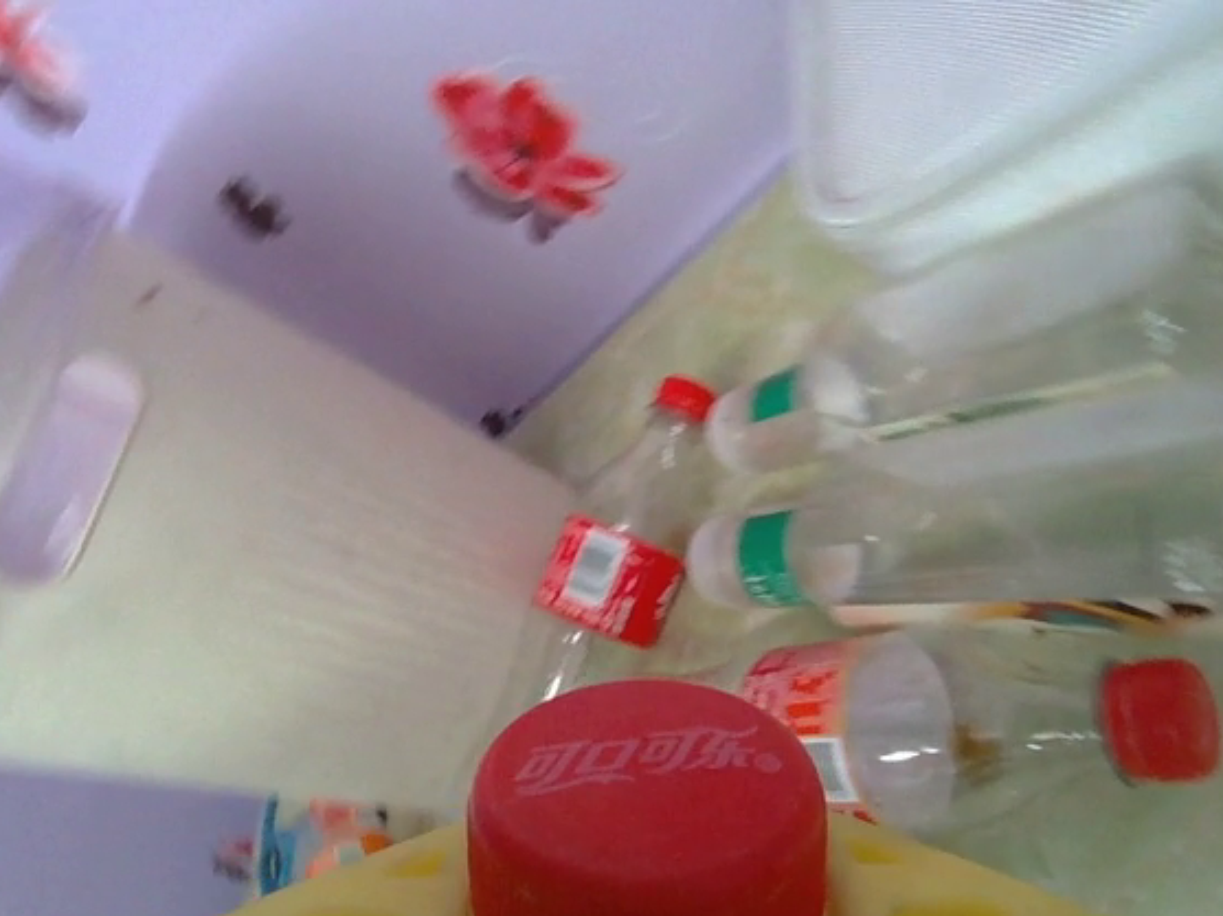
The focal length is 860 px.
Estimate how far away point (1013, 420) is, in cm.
25.2
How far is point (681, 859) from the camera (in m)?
0.065
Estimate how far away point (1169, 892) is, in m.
0.224
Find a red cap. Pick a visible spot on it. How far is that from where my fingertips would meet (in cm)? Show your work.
Where the fingertips would meet: pixel (643, 863), depth ≈ 9.3 cm
Red cap: pixel (648, 822), depth ≈ 6.9 cm
Forward = object depth − fingertip depth = 6.9 − 9.3 = -2.4 cm
Right of the fingertips ≈ 0.0 cm
Down from the fingertips ≈ -1.3 cm
Total distance = √(forward² + right² + down²) = √((-2.4)² + 0.0² + (-1.3)²) = 2.7 cm
